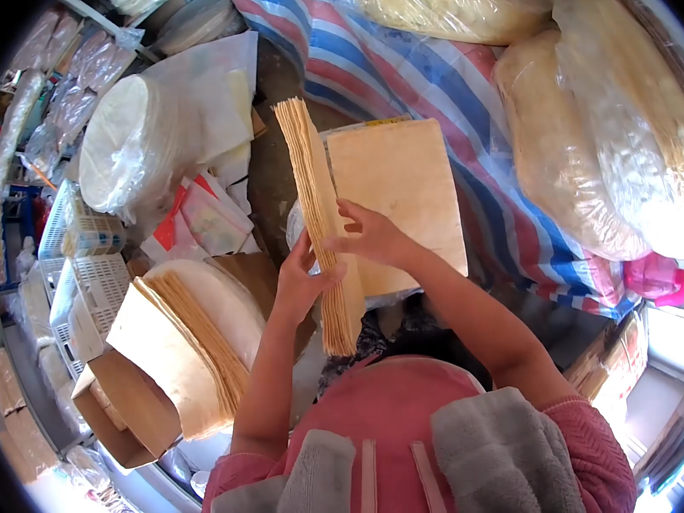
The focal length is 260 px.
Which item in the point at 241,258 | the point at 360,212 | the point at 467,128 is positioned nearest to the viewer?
the point at 360,212

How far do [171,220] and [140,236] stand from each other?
23.6cm

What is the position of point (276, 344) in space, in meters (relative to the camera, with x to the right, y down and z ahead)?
(-0.088, 0.116, 0.327)

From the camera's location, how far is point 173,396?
598 mm

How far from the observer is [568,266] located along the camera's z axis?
57.7cm

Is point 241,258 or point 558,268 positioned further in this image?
point 241,258

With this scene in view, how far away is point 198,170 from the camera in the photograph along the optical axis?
1058 mm

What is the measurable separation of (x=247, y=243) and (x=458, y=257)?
33.39 inches

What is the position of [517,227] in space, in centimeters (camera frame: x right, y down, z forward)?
(58.2, -9.9, 73.3)

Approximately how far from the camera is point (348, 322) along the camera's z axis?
1.204ft

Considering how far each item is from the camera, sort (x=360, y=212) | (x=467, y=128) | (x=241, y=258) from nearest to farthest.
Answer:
(x=360, y=212), (x=467, y=128), (x=241, y=258)

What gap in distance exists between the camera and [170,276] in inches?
23.99

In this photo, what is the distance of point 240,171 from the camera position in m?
1.104

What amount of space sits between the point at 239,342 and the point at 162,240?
893 millimetres

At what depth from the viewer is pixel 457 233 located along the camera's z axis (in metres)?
0.607

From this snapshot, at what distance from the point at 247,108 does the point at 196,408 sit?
1226mm

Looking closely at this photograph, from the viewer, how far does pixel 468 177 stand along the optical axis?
2.827ft

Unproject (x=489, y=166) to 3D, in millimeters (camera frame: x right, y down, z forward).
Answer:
(408, -255, 626)

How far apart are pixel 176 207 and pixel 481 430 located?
1286 mm

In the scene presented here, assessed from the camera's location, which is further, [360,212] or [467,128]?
[467,128]

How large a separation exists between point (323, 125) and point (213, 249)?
863 mm

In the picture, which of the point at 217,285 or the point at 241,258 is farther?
the point at 241,258

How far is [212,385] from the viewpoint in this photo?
525 millimetres
